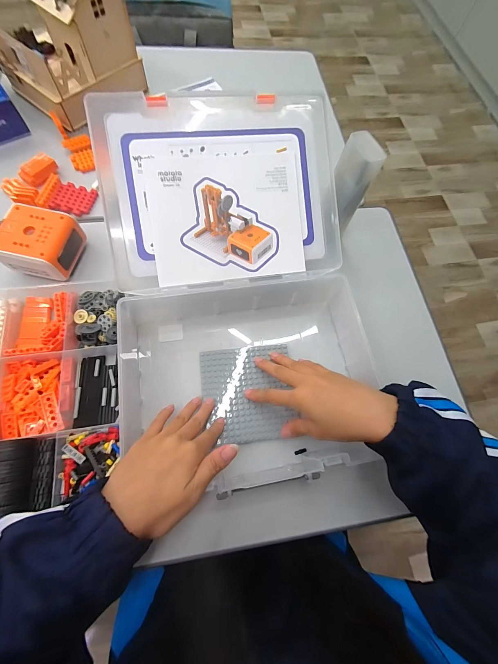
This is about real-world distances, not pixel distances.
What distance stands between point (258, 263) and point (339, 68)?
1.903m

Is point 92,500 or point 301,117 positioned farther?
point 301,117

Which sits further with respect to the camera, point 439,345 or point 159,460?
point 439,345

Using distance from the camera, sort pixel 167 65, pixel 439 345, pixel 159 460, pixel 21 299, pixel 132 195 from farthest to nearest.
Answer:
pixel 167 65 > pixel 439 345 > pixel 21 299 > pixel 132 195 > pixel 159 460

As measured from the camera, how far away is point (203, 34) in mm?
728

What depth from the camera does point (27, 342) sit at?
37.9cm

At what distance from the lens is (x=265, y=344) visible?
0.418m

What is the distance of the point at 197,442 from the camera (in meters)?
0.288

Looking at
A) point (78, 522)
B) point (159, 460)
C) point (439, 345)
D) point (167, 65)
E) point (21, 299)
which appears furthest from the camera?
point (167, 65)

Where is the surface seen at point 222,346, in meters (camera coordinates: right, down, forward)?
(-0.039, 0.021, 0.412)

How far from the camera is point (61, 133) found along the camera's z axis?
50.0 centimetres

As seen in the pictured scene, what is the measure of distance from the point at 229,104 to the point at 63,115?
34.4cm

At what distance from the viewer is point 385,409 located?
0.892 ft

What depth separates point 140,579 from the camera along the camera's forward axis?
419 mm

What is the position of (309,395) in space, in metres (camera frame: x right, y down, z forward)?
(0.067, 0.070, 0.310)

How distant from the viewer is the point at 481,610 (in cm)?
24.0

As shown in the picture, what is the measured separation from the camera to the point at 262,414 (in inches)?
14.68

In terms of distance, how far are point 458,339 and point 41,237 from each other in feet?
4.507

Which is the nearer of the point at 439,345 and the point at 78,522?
the point at 78,522

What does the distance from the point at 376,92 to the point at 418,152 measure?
1.640 ft

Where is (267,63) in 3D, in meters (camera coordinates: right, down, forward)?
(0.042, -0.604, 0.632)

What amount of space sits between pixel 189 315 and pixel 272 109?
29.8 centimetres

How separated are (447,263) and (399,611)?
1.347 meters
